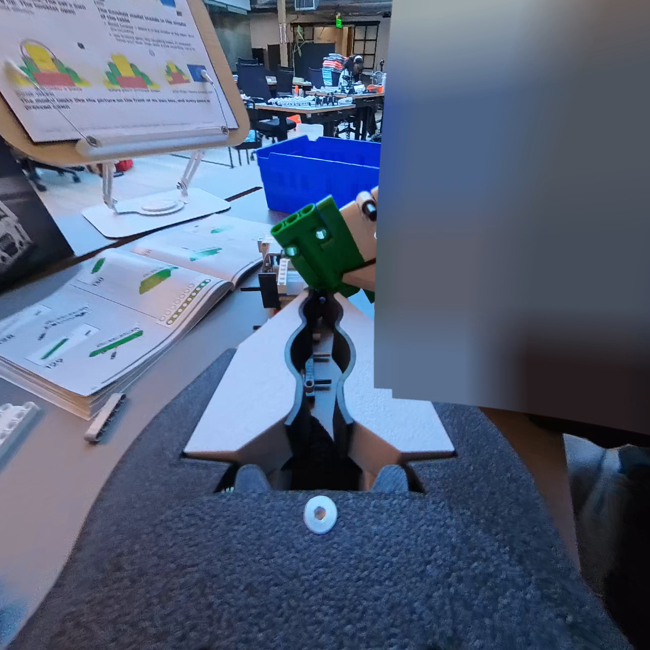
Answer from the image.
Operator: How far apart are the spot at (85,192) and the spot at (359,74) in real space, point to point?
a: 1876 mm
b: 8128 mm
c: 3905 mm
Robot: c: 3905 mm
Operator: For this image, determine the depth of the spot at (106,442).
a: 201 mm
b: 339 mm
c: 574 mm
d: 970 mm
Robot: a: 201 mm
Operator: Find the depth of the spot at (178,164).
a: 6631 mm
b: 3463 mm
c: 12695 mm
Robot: b: 3463 mm
